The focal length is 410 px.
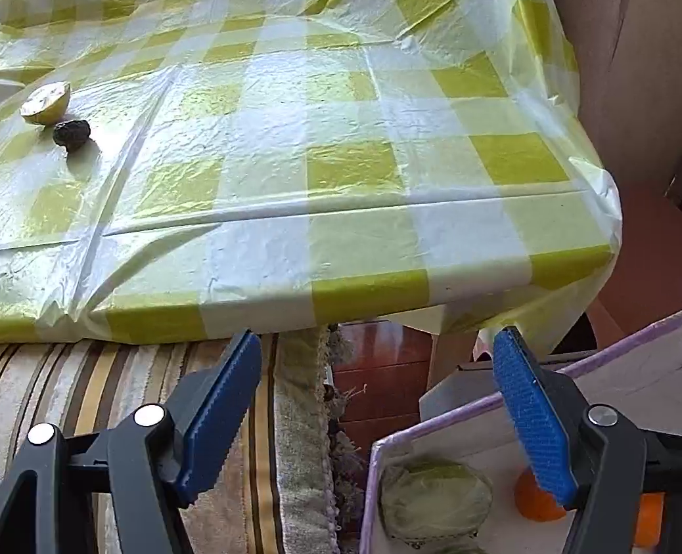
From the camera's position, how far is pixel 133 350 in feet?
0.651

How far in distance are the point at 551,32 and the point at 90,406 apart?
1.354 ft

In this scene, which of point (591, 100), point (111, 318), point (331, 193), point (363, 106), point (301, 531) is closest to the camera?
point (301, 531)

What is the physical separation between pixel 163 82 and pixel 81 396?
310 mm

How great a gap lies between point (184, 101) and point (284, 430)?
11.15 inches

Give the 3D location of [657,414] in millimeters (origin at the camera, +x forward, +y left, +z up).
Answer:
(231, -240, -117)

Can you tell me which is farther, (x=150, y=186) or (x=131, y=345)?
(x=150, y=186)

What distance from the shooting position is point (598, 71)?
0.347 m

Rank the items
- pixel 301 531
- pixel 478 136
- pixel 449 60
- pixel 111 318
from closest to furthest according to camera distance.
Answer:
pixel 301 531
pixel 111 318
pixel 478 136
pixel 449 60

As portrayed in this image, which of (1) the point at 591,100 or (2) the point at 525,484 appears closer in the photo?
(2) the point at 525,484

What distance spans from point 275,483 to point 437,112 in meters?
0.267

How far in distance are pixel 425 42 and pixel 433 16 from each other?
0.030 metres

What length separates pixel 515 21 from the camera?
25.8 centimetres

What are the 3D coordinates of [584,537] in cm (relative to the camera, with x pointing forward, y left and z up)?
(4.4, -3.5, -4.1)

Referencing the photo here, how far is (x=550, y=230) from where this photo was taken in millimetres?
208

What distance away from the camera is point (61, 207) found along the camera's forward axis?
242mm

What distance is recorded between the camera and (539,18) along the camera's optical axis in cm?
25.1

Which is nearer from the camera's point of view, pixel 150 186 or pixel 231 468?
pixel 231 468

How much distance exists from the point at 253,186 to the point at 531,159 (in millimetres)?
185

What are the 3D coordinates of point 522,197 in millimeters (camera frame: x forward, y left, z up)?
(224, -109, 46)

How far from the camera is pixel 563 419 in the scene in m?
0.073

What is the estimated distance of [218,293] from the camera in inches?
7.70

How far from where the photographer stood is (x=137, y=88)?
1.126 feet
